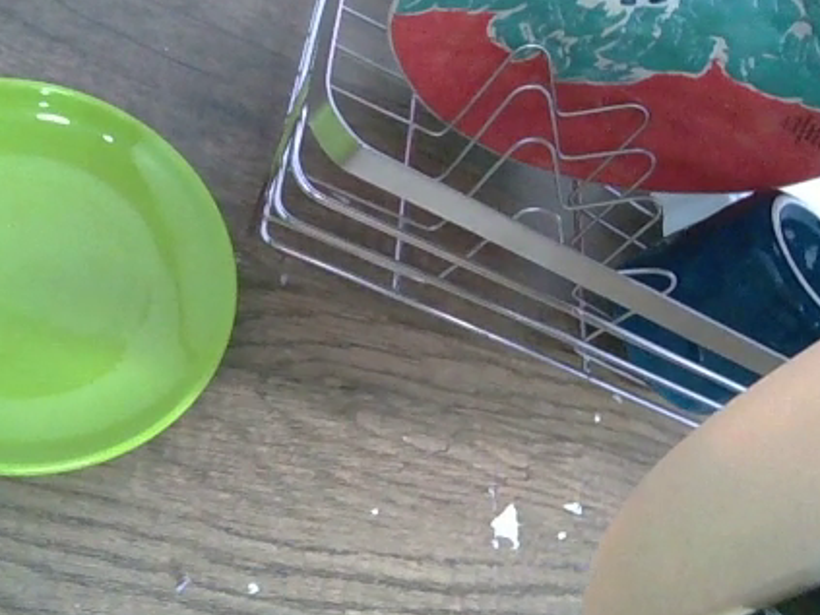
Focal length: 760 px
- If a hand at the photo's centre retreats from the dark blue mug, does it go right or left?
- left
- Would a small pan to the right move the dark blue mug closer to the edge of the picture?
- no
